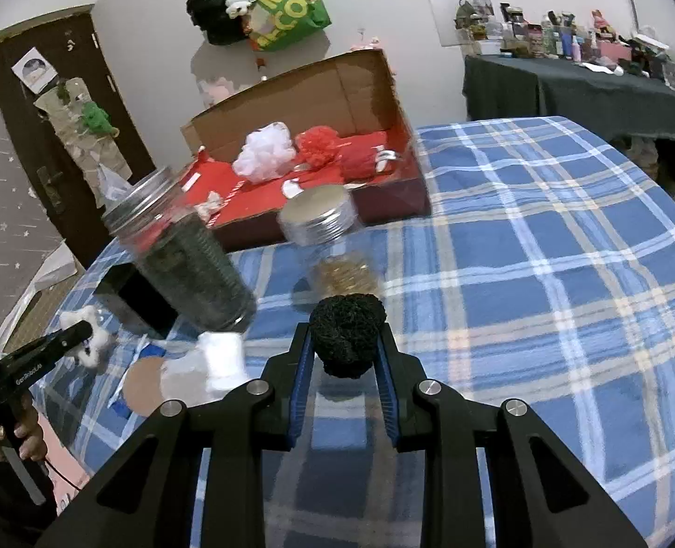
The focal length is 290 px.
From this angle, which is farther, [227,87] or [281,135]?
[227,87]

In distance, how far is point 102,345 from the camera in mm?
210

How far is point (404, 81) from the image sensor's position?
41.53 inches

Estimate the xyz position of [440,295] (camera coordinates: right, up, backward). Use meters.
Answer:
(0.065, -0.014, -0.173)

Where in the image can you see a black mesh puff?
(347,334)

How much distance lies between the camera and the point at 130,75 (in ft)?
3.420

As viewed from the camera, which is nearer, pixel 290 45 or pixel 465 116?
pixel 290 45

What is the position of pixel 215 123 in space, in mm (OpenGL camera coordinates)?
(-218, 264, -428)

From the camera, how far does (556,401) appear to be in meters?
0.100

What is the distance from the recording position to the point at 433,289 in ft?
0.586

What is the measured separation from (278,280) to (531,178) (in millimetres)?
258

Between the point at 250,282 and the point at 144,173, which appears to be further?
the point at 144,173

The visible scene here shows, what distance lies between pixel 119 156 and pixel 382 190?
1.686 meters

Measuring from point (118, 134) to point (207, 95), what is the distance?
632 mm

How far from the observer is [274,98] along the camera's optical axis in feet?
1.294

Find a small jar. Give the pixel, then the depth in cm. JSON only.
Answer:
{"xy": [330, 241], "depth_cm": 14.5}

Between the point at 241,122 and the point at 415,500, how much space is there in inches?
20.76

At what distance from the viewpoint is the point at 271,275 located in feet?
0.795

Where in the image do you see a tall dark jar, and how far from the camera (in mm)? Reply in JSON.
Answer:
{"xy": [180, 250], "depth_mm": 156}

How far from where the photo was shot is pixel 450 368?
138 millimetres
